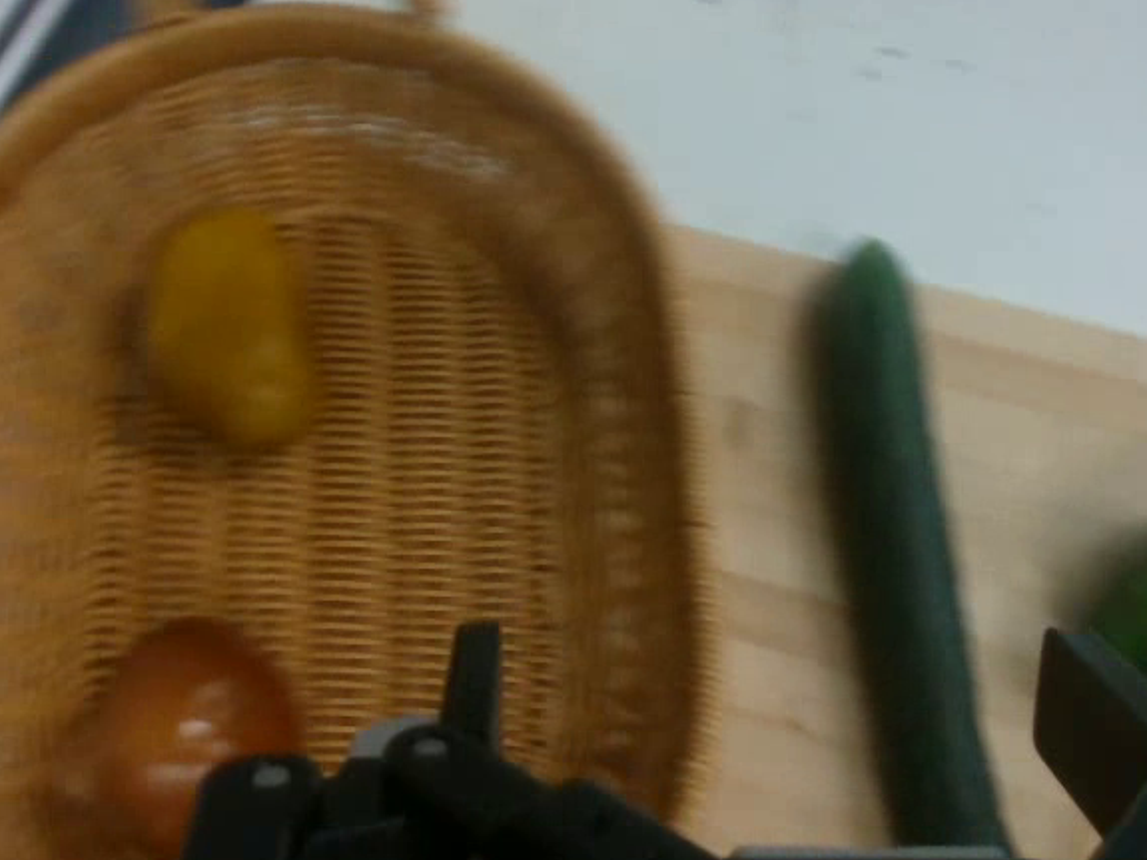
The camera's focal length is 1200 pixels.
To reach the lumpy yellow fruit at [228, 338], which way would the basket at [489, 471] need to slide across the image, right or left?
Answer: left
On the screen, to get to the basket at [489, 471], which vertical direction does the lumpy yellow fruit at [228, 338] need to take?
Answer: down
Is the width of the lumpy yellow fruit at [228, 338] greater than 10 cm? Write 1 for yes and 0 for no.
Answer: 0
